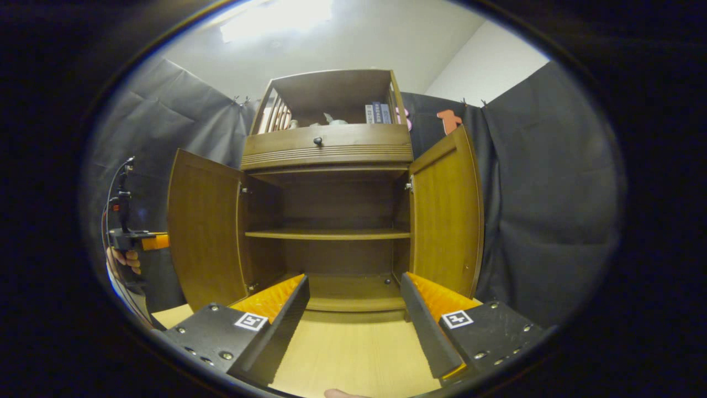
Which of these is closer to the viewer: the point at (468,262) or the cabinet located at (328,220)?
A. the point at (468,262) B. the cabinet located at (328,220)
A
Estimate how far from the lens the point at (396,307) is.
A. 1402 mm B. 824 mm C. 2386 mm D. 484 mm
D
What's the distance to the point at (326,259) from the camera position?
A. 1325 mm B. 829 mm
B
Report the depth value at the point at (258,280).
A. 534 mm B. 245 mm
A
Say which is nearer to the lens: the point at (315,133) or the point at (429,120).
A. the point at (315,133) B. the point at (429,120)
A
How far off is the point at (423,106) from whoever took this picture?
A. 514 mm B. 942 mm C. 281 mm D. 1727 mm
B
